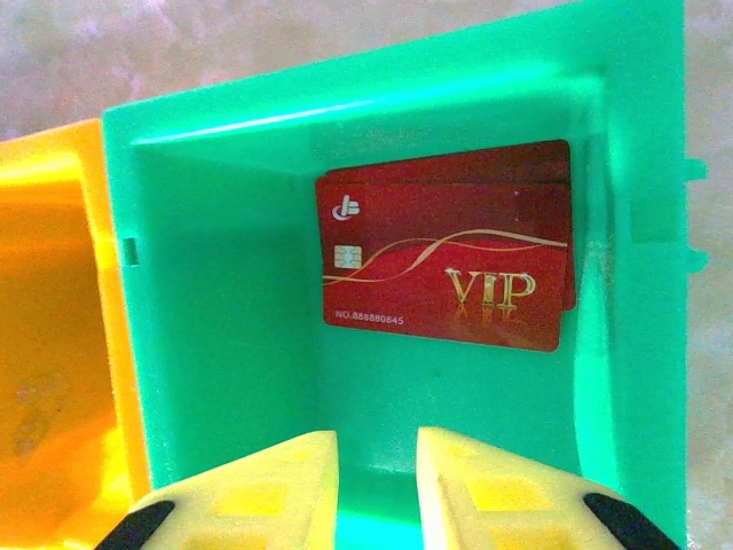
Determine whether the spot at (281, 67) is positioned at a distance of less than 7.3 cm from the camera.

no

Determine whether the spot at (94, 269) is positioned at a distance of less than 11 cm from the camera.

no

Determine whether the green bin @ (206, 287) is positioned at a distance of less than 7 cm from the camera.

no

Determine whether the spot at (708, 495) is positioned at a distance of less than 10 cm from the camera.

no

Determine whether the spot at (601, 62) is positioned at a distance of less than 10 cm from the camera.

yes

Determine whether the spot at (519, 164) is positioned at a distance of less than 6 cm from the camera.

no

